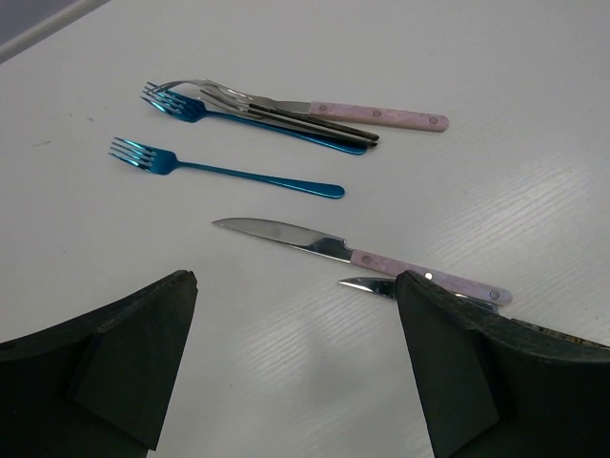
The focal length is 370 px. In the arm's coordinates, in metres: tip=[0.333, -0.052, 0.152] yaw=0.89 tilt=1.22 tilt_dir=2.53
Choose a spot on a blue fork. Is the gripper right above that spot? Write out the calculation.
Blue fork: at (185, 109)
Spot straight below the gripper: (336, 314)
Error right in the picture ~ -0.134 m
Error up in the picture ~ 0.190 m
Picture right, in the arm's axes = (cos(yaw), sin(yaw)) = (cos(0.89), sin(0.89)) = (0.629, 0.777)
Picture up, in the arm's axes = (-sin(yaw), cos(yaw)) = (-0.777, 0.629)
Move = error right * picture right + error up * picture up = -0.134 * (0.629, 0.777) + 0.190 * (-0.777, 0.629) = (-0.232, 0.015) m
Target = tip + move = (0.333, -0.052) + (-0.232, 0.015) = (0.101, -0.037) m
Length of the move = sqrt((-0.232)**2 + 0.015**2) = 0.232 m
Lined up (within 0.02 m)? 0.232 >= 0.02, so no
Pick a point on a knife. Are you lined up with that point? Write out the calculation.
Knife: at (310, 240)
Spot straight below the gripper: (336, 314)
Error right in the picture ~ -0.018 m
Error up in the picture ~ 0.057 m
Picture right, in the arm's axes = (cos(yaw), sin(yaw)) = (cos(0.89), sin(0.89)) = (0.629, 0.777)
Picture up, in the arm's axes = (-sin(yaw), cos(yaw)) = (-0.777, 0.629)
Move = error right * picture right + error up * picture up = -0.018 * (0.629, 0.777) + 0.057 * (-0.777, 0.629) = (-0.056, 0.022) m
Target = tip + move = (0.333, -0.052) + (-0.056, 0.022) = (0.277, -0.030) m
Length of the move = sqrt((-0.056)**2 + 0.022**2) = 0.060 m
Lined up (within 0.02 m)? 0.060 >= 0.02, so no
